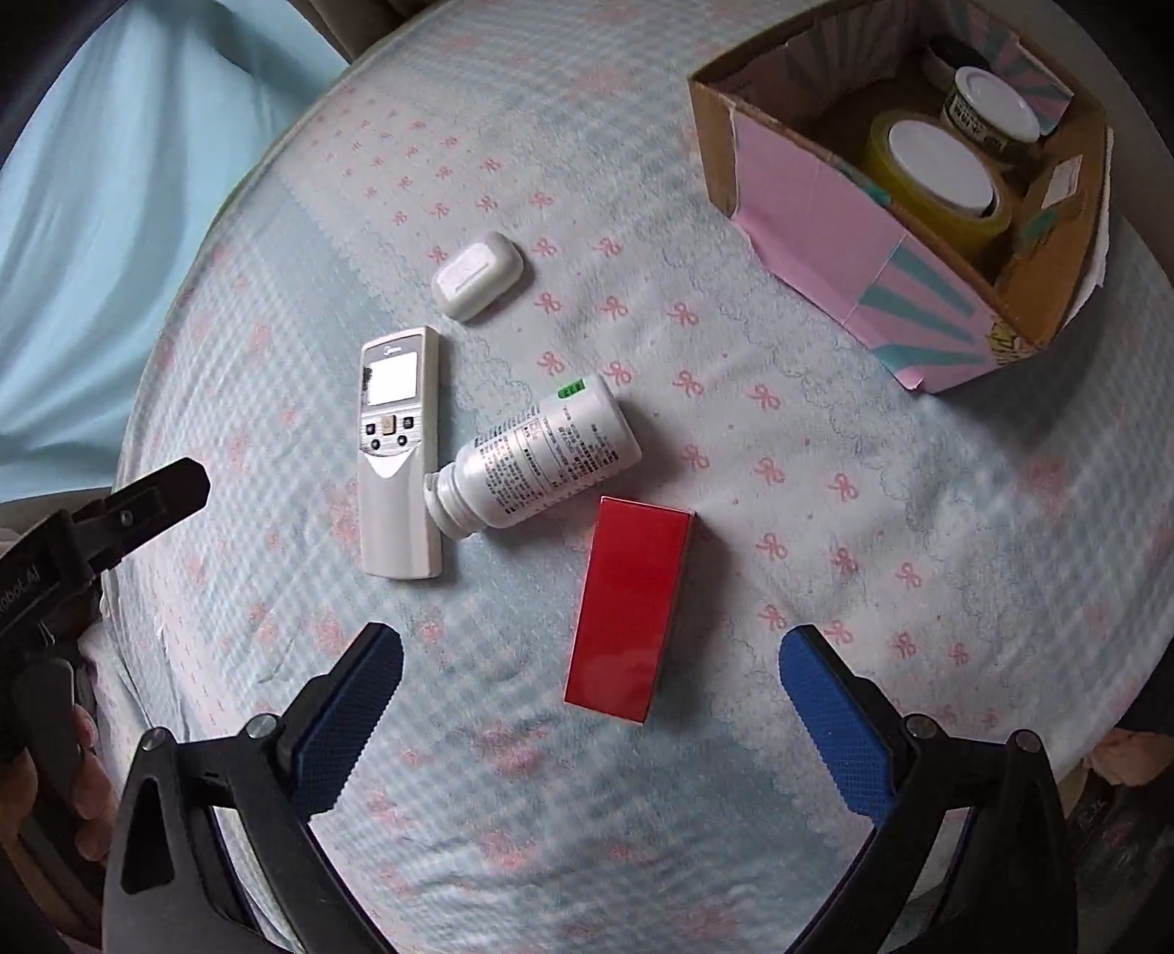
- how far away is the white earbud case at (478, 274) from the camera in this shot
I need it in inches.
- 9.5 inches from the camera.
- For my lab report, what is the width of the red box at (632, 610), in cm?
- I'd put it at 4.1 centimetres.
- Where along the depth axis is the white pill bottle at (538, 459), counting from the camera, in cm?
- The camera is 20.3 centimetres from the white pill bottle at (538, 459).
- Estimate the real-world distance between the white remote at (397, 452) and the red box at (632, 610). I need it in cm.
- About 16.6 centimetres apart.
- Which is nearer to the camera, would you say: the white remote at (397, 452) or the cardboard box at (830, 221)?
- Closer: the cardboard box
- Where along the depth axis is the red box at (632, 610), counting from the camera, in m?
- The camera is 0.194 metres from the red box at (632, 610).
